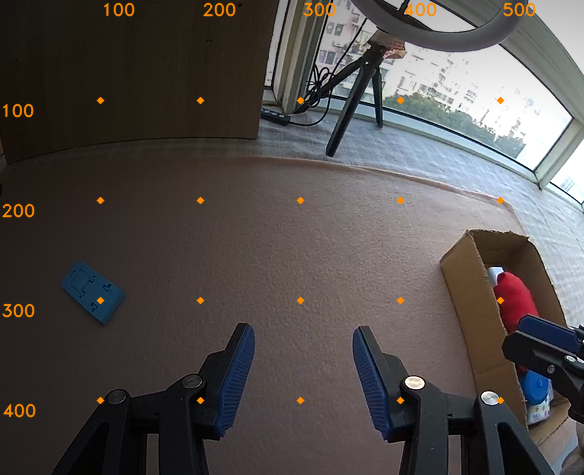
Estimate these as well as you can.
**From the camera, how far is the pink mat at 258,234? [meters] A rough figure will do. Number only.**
0.28

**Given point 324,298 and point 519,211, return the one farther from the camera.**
point 519,211

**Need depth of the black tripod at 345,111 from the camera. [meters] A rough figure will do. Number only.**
0.36

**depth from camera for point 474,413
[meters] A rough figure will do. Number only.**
0.05

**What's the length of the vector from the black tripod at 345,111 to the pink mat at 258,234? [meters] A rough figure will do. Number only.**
0.23

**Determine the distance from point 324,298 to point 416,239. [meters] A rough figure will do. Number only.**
0.16

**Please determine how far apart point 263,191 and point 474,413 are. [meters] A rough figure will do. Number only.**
0.30

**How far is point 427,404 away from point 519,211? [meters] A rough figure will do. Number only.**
0.65

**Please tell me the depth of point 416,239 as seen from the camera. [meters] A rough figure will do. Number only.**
0.31

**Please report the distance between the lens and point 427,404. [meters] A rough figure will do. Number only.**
0.06

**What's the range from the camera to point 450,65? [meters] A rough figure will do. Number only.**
0.42

